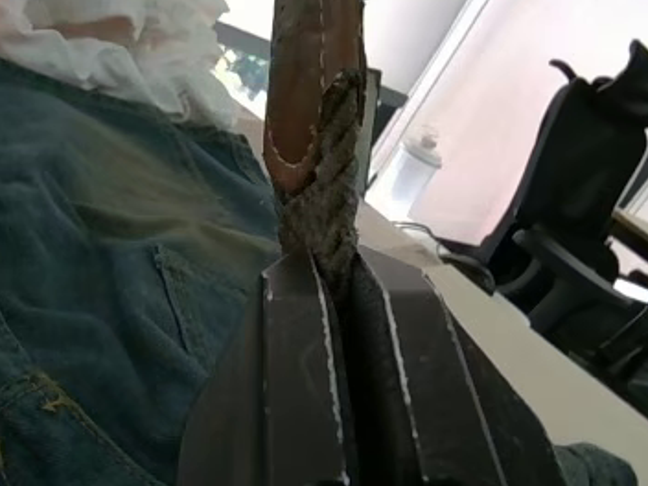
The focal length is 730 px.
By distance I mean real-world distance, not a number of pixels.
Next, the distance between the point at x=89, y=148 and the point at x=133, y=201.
Approximately 4.9 cm

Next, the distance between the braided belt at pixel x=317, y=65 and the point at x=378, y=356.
Approximately 4.6 cm

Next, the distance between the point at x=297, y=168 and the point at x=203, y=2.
Approximately 56.8 cm

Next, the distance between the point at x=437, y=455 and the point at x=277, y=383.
Approximately 1.5 cm

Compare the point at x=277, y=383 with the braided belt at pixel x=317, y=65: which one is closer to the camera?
The point at x=277, y=383

